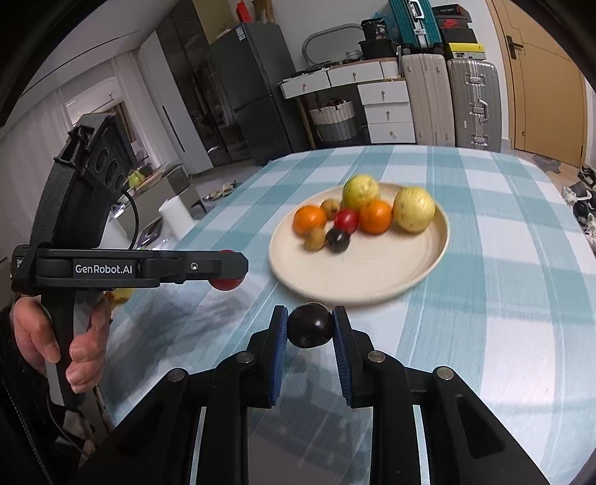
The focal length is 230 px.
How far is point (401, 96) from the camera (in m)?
1.228
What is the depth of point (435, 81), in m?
1.012
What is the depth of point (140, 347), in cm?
22.0
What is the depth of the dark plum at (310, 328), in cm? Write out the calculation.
True size ≈ 2.5 cm
Opposite edges: (310, 302), (310, 348)
Size in pixels = 348 - 302 = 46 px
Distance = focal length * true size / size in pixels = 230 * 2.5 / 46 = 12.5 cm
